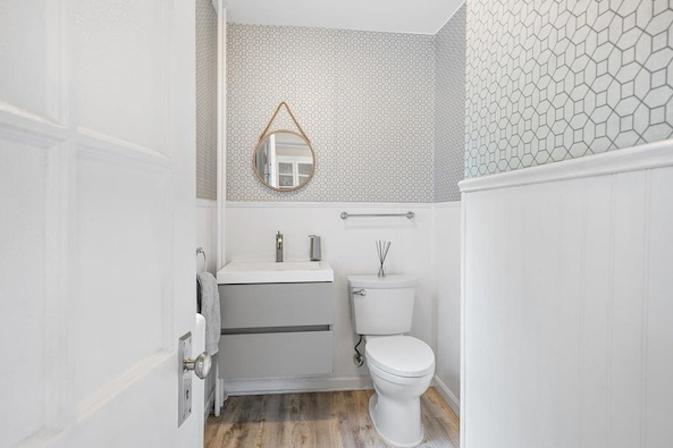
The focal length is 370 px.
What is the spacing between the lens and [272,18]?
7.98 ft

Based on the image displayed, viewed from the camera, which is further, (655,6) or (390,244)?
(390,244)

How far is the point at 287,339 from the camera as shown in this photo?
6.87ft

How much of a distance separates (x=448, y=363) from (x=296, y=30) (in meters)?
2.44

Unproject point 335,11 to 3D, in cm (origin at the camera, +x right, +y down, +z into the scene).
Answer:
(-1, -135, 235)

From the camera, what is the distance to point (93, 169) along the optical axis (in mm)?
449

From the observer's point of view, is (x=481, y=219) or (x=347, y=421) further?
(x=347, y=421)

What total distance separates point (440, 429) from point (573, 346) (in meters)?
1.65

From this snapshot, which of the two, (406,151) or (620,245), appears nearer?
(620,245)

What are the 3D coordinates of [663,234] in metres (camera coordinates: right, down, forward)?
(0.49, 0.02, 0.55)

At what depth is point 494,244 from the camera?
3.35 ft

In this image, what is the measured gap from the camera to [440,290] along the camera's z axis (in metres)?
2.55

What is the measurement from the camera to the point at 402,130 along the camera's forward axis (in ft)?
8.67

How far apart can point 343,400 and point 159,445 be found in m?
2.01

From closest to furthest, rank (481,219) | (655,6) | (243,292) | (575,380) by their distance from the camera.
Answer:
1. (655,6)
2. (575,380)
3. (481,219)
4. (243,292)

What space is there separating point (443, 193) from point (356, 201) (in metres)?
0.59

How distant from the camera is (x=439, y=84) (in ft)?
8.41

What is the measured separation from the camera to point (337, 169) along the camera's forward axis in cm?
260

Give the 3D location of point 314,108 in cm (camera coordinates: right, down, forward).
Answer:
(-15, -80, 257)

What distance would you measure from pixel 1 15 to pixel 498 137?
1.02m

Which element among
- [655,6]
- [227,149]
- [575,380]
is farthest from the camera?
[227,149]

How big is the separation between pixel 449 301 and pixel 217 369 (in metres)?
1.49

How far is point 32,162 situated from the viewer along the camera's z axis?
14.2 inches
